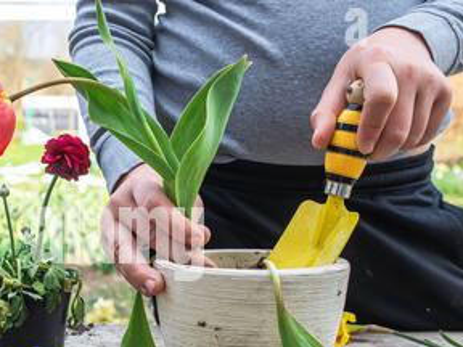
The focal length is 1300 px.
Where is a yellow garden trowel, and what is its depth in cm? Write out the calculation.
Location: (331, 216)
Endpoints: (303, 267), (362, 81)
Apparent span = √((362 − 303)² + (267 − 81)²) = 195 px
Actual span ≈ 18.4 cm
Depth = focal length × actual span / apparent span = 1300 × 18.4 / 195 = 122.7 cm
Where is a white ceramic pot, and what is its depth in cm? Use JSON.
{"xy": [241, 330], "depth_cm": 116.0}
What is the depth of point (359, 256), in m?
1.689
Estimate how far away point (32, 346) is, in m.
1.412
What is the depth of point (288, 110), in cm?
152.6
